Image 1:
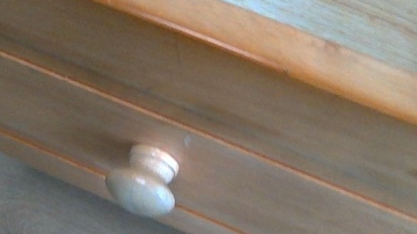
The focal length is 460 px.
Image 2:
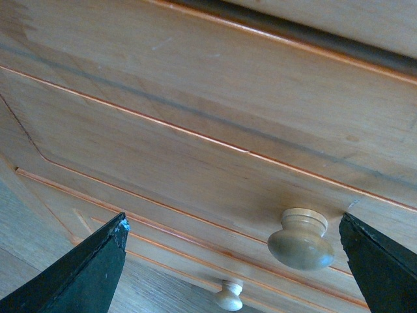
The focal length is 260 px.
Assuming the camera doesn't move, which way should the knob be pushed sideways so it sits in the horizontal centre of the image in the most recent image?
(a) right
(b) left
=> (b)
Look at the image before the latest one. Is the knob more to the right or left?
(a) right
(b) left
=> (b)
